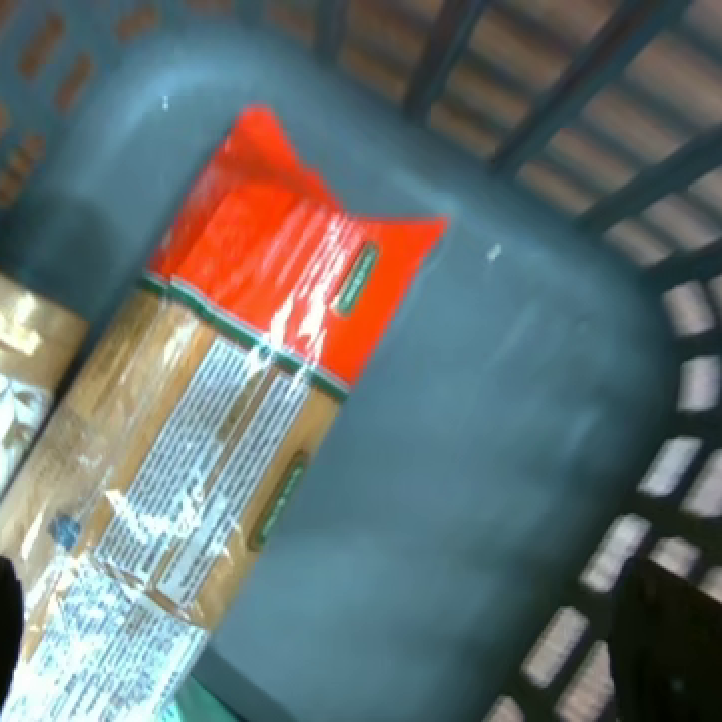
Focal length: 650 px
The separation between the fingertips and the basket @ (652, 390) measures 0.179 metres.
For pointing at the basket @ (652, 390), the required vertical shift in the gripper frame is down.
